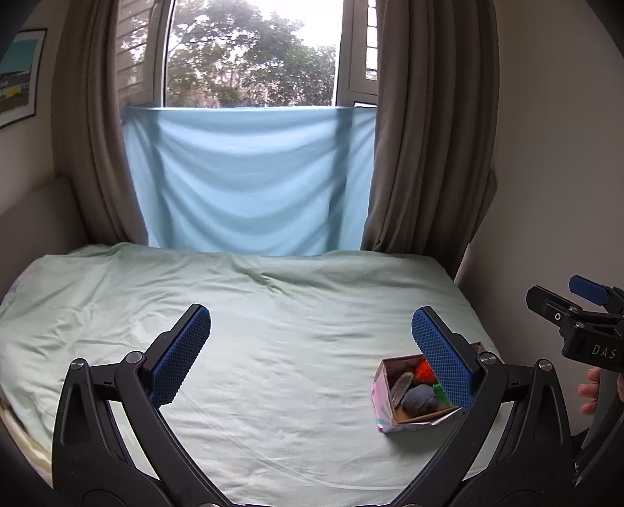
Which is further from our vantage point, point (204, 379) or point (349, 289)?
point (349, 289)

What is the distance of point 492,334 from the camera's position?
0.76m

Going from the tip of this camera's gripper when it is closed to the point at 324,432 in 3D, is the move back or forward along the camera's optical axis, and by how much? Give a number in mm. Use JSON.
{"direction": "forward", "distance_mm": 291}

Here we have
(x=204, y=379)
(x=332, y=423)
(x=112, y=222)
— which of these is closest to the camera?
(x=332, y=423)

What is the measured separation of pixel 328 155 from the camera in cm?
104.8

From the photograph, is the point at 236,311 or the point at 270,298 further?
the point at 270,298

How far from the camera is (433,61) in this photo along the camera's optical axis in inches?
25.67

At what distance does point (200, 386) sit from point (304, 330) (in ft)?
1.16

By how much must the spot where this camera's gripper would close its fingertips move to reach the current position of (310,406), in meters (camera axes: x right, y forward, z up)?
(-0.006, 0.356, -0.373)

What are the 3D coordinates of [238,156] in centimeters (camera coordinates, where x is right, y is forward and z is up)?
(-34.4, 102.5, 38.4)

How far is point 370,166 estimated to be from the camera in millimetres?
1065

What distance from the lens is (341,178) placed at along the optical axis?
1.11 meters

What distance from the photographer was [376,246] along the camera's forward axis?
1038 mm

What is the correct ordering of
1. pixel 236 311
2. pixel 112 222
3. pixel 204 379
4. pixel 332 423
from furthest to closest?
pixel 112 222 → pixel 236 311 → pixel 204 379 → pixel 332 423

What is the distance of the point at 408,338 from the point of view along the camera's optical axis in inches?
26.28

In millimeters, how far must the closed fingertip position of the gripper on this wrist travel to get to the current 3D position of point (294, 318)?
648

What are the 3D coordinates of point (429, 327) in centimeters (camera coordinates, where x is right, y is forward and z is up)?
(5.3, 9.4, -3.9)

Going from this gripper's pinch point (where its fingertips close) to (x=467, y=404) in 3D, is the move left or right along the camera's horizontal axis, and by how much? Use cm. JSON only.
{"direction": "right", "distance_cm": 5.4}

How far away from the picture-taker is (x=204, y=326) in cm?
10.4

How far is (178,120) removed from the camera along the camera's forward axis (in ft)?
2.98

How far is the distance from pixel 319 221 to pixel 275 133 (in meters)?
0.48

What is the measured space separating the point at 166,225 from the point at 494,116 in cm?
172.3

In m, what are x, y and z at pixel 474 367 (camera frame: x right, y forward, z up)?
(0.057, 0.061, -0.045)

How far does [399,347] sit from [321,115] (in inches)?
37.69

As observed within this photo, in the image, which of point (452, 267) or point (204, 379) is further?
point (452, 267)

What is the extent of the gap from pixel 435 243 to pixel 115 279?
1.51 meters

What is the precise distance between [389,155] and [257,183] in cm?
61.1
